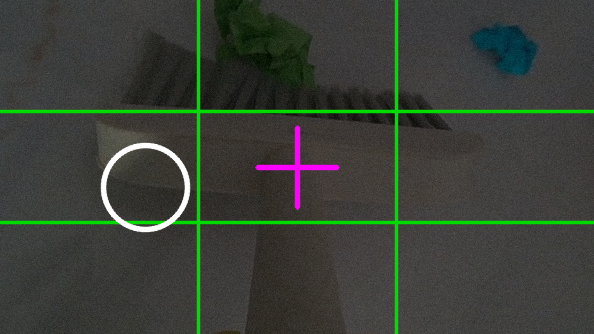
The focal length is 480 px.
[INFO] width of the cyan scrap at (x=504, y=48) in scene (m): 0.028
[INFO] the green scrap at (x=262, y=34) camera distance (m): 0.240
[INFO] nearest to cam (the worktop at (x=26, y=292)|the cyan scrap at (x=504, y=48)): worktop
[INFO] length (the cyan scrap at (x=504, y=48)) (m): 0.043
